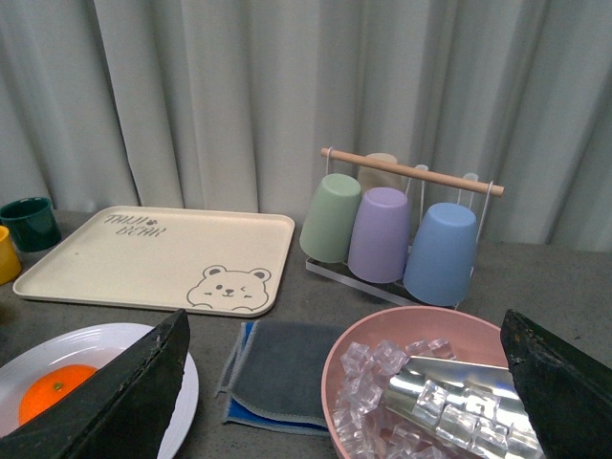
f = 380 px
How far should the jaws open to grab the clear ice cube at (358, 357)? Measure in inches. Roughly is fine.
1 in
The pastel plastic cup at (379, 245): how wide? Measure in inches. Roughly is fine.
3 in
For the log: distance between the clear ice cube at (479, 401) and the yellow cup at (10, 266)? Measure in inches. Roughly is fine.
26 in
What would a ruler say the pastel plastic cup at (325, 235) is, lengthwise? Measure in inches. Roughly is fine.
5 in
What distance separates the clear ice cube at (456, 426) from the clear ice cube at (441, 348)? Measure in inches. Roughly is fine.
4 in
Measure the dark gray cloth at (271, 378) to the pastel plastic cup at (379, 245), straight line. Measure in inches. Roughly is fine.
8 in
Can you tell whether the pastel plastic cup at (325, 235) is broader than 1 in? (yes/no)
yes
